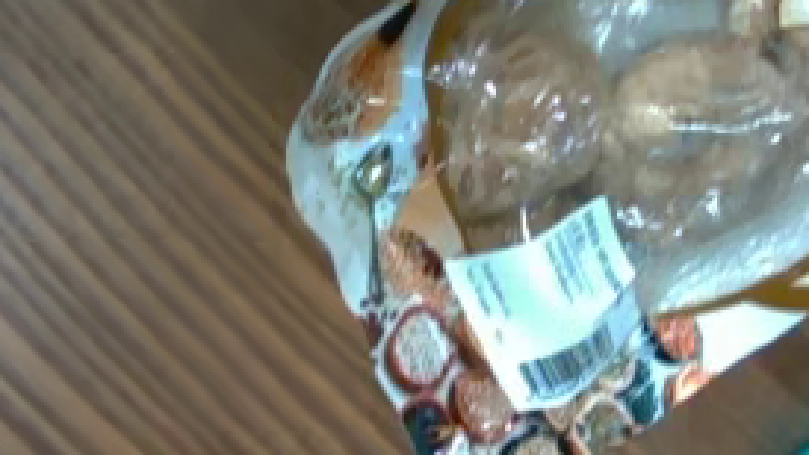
Prompt: How far should the jaws open to grab the white barcode sticker?
Response: ~3.7 centimeters.

Prompt: I'm wondering how far the snack bag near (689,90) is from the white barcode sticker near (544,293).
Response: ~5.3 centimeters.

